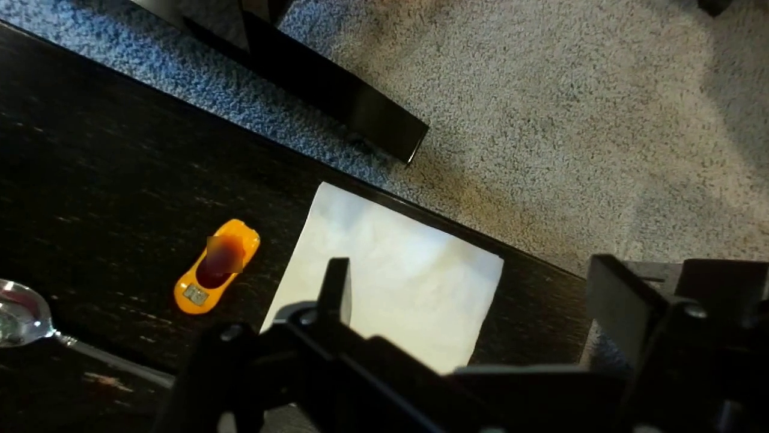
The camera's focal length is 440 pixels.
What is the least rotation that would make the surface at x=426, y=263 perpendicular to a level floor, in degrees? 89°.
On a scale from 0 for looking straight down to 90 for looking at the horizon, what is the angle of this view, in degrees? 12°.
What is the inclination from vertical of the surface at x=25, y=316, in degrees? 74°.
